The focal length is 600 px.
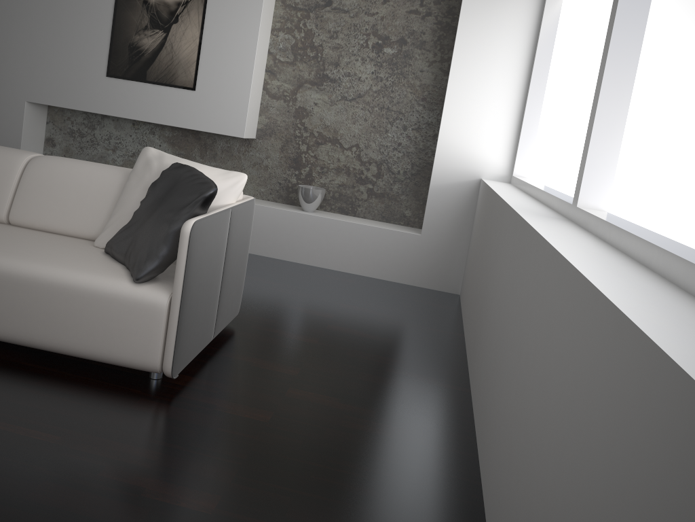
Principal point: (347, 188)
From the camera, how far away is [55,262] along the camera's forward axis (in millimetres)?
2342

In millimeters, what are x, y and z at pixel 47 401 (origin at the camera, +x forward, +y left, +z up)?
(2046, 1028, -725)

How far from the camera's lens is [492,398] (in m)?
2.06

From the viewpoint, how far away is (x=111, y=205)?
9.24ft

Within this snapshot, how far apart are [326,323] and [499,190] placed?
121 centimetres

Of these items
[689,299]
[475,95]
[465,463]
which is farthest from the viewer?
[475,95]

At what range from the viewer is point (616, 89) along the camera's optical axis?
2162 millimetres

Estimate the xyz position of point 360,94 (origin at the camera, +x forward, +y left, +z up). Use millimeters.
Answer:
(4683, -104, 738)

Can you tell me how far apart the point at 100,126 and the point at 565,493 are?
15.7ft

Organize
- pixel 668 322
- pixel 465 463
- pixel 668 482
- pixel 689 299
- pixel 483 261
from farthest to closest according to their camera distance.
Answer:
pixel 483 261, pixel 465 463, pixel 689 299, pixel 668 322, pixel 668 482

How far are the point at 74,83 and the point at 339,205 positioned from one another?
91.4 inches

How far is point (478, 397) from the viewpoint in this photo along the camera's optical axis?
2.43 meters

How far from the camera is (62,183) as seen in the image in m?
2.86

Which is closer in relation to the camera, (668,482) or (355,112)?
(668,482)

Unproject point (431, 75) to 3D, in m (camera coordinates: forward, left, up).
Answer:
(4.58, -0.64, 0.87)

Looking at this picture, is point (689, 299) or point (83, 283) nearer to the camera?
point (689, 299)

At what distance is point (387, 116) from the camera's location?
4.66 m

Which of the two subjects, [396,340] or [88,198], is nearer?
[88,198]

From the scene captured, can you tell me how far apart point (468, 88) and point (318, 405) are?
2678mm

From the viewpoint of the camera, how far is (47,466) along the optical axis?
1.70 metres

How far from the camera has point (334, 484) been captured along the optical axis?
1837 millimetres

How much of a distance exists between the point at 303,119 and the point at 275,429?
3013 mm

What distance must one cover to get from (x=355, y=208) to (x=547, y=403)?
3.49 metres
